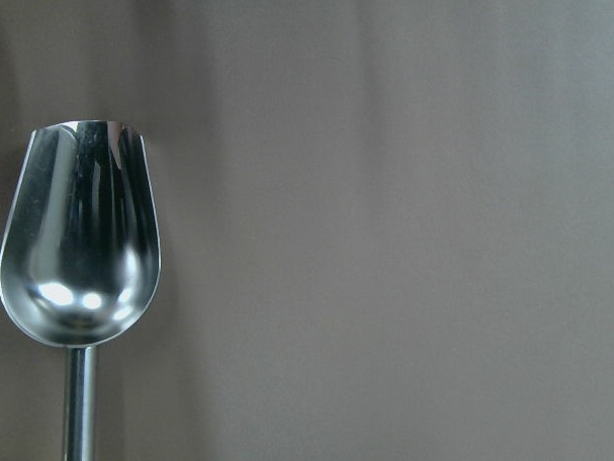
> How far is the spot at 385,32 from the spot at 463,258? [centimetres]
17.2 centimeters.
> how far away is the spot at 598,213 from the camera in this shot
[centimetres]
35.3 centimeters.
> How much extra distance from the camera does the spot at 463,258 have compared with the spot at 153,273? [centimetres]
4.9 centimeters.
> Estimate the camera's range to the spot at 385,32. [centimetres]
33.1 centimeters.
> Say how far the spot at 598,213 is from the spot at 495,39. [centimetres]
15.1 centimeters.
